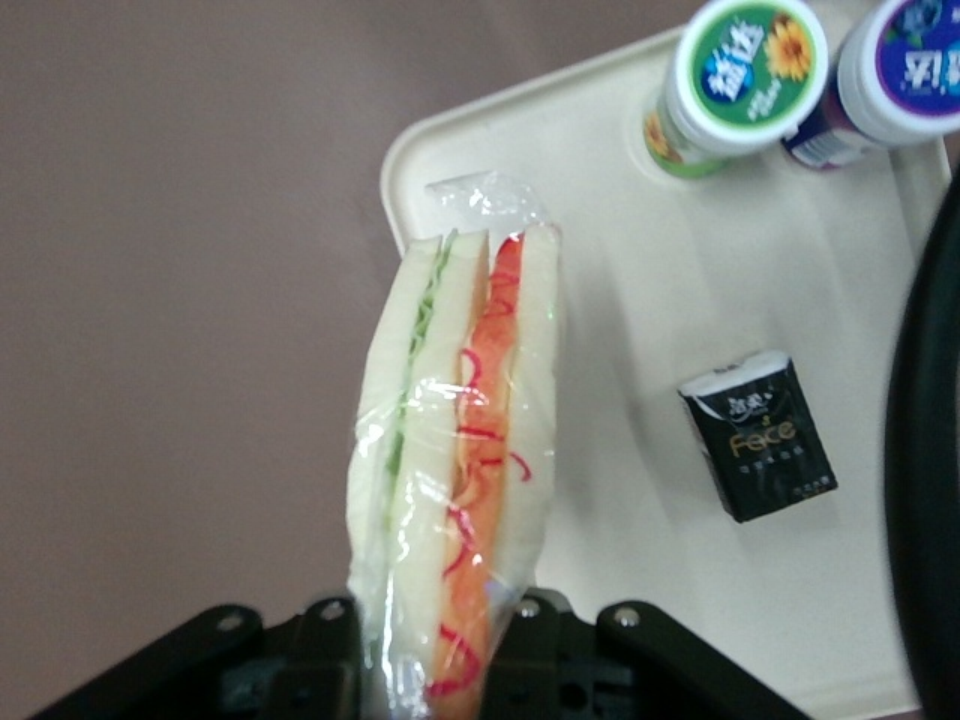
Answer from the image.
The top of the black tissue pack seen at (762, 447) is 32 millimeters above the table.
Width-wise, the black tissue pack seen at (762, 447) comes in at 53 millimeters.
